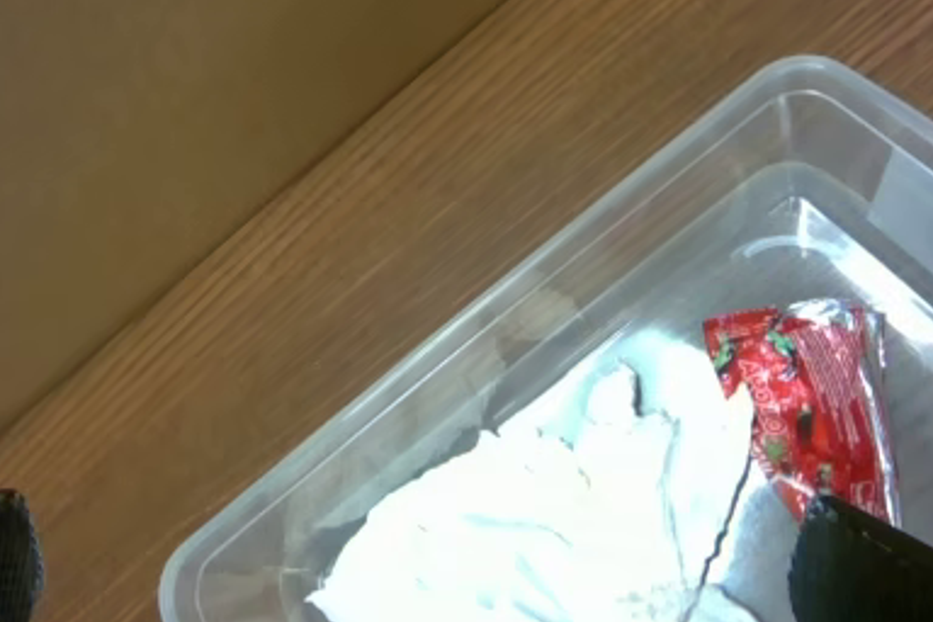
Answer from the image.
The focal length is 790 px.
my fingertips and the red wrapper at pixel (798, 351), less than 40 cm apart? Answer in JSON. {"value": true}
